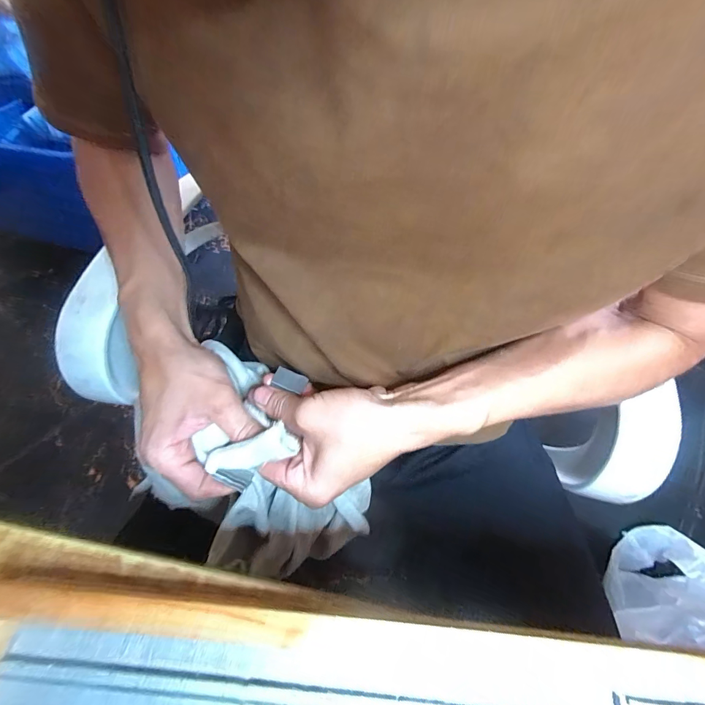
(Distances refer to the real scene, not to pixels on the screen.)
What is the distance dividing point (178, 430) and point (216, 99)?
8.32 inches

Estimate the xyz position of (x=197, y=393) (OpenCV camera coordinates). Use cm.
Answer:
(-11.2, 2.9, 26.9)

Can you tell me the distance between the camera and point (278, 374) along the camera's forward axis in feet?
1.046

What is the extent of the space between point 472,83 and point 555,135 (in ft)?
0.145

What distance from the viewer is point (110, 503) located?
853mm

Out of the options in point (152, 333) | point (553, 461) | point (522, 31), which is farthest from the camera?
point (553, 461)

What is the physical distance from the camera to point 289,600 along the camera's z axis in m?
0.171

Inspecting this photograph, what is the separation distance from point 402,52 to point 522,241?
120 millimetres

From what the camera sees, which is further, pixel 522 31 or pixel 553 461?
pixel 553 461

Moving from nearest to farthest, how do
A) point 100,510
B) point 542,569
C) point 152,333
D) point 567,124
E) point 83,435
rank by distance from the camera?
point 567,124
point 152,333
point 542,569
point 100,510
point 83,435

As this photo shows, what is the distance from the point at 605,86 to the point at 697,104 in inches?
1.54

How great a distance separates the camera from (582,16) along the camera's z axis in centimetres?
12.7

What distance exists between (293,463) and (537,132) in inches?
9.56

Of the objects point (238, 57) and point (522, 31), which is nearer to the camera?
point (522, 31)

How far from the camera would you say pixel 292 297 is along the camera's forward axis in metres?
0.303

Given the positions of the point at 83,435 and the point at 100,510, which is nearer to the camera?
the point at 100,510

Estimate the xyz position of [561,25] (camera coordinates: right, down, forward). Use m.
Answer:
(0.073, -0.114, 0.130)

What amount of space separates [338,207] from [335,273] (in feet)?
0.230

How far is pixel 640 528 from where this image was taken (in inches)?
19.59

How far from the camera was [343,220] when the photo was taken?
229mm

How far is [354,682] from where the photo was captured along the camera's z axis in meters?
0.152

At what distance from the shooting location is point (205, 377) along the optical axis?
274 mm

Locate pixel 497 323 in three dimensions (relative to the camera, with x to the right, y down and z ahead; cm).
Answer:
(10.4, -2.0, 26.6)
